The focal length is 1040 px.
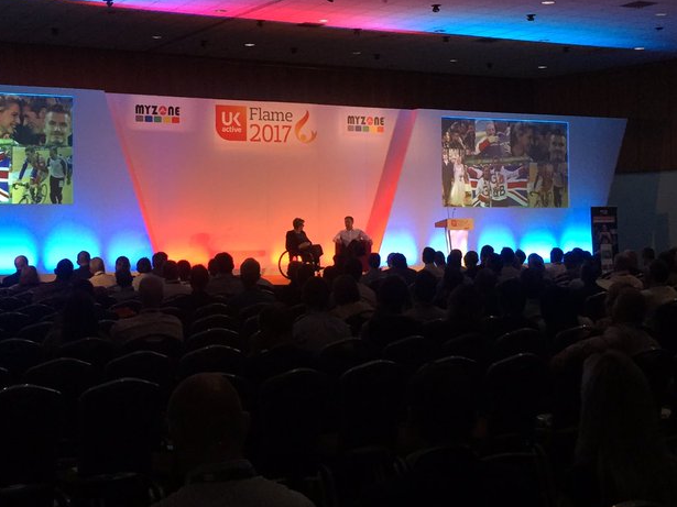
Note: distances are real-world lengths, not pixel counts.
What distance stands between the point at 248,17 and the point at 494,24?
4.38 metres

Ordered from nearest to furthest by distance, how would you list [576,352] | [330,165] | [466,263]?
[576,352], [466,263], [330,165]

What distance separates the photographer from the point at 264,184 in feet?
65.0

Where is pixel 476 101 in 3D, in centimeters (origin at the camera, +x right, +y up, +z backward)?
(328, 364, -2495)

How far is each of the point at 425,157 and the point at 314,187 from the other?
2.51 metres

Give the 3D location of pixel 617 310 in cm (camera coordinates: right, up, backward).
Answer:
(161, -33, -618)

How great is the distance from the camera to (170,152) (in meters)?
18.7

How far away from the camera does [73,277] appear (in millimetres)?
10427

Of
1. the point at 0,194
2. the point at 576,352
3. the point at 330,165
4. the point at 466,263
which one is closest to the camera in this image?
the point at 576,352

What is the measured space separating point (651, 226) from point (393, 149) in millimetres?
6475

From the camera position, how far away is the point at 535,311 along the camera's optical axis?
13156 millimetres

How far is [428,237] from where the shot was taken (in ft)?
70.0

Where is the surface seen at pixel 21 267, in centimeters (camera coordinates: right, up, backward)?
(-378, -17, -1231)

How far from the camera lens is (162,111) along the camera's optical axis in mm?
18693

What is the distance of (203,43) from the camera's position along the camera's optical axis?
19.6m

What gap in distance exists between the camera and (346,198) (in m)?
20.7

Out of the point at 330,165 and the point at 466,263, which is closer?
the point at 466,263

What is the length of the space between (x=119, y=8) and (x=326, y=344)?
11.1 meters

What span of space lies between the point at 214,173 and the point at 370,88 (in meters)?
5.75

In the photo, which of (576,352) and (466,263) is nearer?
(576,352)

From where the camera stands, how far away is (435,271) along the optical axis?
39.1 feet

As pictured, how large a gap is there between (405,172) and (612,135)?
5.22 metres
